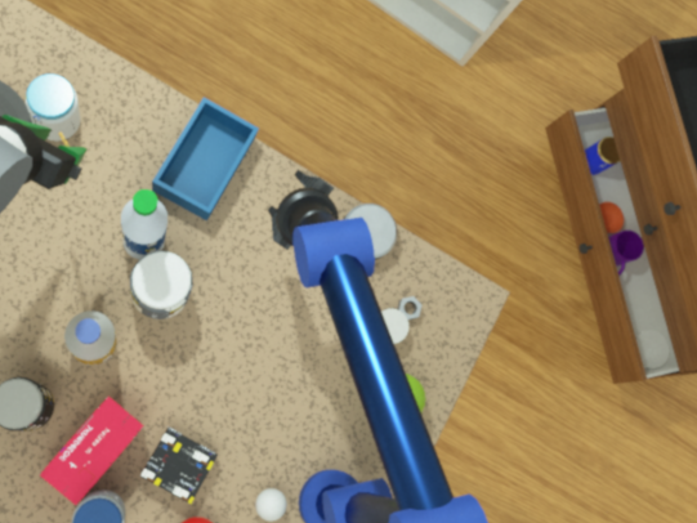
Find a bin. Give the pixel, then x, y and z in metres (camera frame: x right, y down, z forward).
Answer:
(204,159), at (-0.218, -0.155, 1.350)

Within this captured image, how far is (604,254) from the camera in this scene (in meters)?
2.219

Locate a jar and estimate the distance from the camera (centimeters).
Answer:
[160, 285], 120.3 centimeters

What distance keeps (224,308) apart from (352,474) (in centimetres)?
30.4

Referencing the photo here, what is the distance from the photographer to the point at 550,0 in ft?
8.696

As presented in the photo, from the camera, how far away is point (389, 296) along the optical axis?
1.379 m

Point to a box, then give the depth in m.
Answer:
(92,451), 1.172 m

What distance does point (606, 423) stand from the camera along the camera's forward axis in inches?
96.19

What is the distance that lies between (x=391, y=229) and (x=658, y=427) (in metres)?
1.448

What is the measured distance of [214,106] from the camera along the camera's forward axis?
1318mm

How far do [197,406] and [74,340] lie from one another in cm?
22.7

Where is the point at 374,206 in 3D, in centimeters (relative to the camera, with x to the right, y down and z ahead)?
(3.9, -8.3, 136.3)

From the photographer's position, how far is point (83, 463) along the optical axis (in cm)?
116.7

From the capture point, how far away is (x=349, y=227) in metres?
0.986

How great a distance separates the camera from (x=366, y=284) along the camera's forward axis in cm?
95.9

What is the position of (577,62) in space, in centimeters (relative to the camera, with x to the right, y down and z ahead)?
(67.5, -58.7, 263.2)
